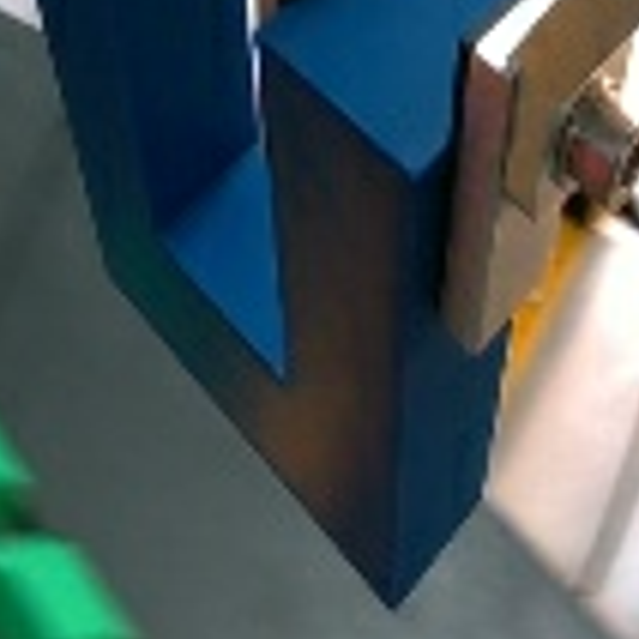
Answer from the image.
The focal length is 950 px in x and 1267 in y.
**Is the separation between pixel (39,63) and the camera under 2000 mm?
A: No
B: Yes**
B

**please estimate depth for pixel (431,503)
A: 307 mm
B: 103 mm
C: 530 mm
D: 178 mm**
D

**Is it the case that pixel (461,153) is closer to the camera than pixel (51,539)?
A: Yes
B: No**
A

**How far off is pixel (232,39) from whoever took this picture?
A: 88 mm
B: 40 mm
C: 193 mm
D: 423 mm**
C

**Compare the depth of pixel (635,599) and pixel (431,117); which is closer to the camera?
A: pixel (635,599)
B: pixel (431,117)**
B

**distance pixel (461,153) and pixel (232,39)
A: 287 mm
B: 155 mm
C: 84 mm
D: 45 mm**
C

